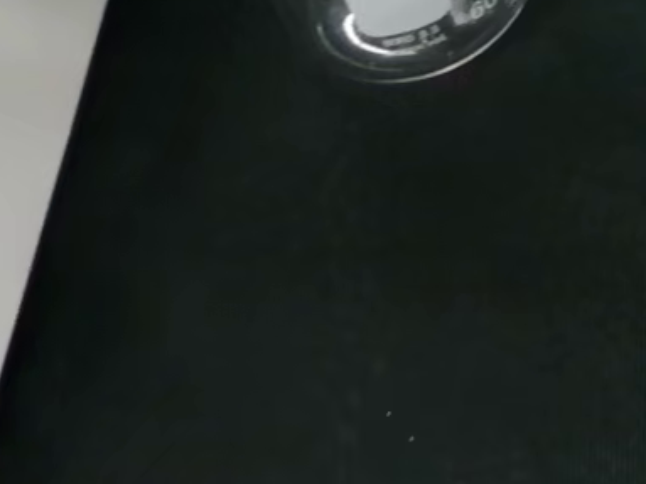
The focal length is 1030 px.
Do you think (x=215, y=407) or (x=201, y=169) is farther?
(x=201, y=169)

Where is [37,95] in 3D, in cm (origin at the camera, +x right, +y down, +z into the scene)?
(-5.2, -2.7, 19.0)

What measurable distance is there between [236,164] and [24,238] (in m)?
0.04

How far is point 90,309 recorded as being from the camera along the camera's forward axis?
7.41 inches

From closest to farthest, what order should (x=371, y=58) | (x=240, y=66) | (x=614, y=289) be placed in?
(x=614, y=289)
(x=371, y=58)
(x=240, y=66)

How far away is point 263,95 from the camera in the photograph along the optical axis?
0.655 ft

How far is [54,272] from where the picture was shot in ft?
0.64

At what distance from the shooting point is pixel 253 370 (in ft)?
0.57

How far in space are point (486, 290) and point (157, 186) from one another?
0.222 feet

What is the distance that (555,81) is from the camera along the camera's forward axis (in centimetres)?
18.2

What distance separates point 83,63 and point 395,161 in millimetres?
67

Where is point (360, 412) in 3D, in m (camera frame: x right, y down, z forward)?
(0.006, 0.027, 0.164)

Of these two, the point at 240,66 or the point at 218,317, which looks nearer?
the point at 218,317

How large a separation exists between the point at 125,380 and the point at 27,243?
3.1 cm

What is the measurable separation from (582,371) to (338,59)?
72 millimetres

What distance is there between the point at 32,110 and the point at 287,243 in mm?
53

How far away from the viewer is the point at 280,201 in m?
0.19

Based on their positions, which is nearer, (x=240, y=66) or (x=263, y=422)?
(x=263, y=422)

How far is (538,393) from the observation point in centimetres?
15.7

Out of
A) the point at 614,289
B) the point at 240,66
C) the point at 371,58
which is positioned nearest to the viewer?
the point at 614,289

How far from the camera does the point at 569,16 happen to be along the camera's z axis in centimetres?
18.8

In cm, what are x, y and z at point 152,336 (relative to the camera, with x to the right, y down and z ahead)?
(-3.0, 1.7, 18.2)

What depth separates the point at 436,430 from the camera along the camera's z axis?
0.16 m
